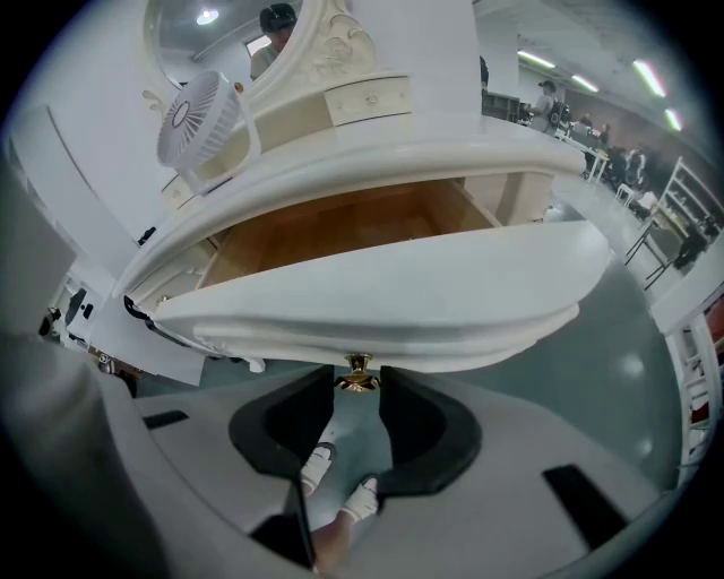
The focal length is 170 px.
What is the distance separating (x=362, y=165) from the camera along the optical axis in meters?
0.103

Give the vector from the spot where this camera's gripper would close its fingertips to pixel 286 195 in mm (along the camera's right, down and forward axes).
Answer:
(-52, -128, 15)

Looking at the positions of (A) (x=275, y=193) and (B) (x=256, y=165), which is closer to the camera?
(A) (x=275, y=193)

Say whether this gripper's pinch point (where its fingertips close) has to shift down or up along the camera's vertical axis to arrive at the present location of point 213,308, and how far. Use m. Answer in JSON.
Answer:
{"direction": "up", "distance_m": 0.038}

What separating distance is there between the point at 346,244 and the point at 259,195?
143 millimetres

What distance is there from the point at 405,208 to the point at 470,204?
0.137 metres

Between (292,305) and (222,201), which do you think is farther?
(222,201)

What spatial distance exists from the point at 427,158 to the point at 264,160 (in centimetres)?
22.6

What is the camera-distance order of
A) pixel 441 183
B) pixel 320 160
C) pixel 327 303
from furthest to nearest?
pixel 441 183 → pixel 320 160 → pixel 327 303

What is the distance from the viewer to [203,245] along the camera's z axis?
0.184 meters

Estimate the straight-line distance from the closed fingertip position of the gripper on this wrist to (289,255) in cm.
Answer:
21.7

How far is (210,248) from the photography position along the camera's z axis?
0.195 metres

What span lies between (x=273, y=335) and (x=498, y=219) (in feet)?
0.916

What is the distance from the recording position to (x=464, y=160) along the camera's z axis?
95mm

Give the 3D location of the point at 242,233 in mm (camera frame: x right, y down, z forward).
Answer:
(-182, -84, 228)

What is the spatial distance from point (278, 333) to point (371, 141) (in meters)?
0.150

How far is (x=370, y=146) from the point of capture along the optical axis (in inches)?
3.94

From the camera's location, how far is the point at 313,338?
10.0 cm

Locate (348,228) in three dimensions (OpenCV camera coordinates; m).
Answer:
(-0.018, -0.093, 0.261)

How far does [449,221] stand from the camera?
0.599 ft

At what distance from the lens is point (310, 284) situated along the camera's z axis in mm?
89

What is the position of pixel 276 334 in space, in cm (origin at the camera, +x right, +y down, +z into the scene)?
(-5.4, 3.0, 10.2)

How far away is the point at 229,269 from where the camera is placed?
20.6 cm

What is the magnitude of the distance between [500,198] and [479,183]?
0.046m

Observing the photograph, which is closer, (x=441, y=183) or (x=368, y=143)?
(x=368, y=143)

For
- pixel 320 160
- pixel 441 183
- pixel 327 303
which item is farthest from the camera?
pixel 441 183

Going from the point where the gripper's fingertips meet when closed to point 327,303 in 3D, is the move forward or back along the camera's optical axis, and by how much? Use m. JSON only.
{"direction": "back", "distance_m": 0.021}
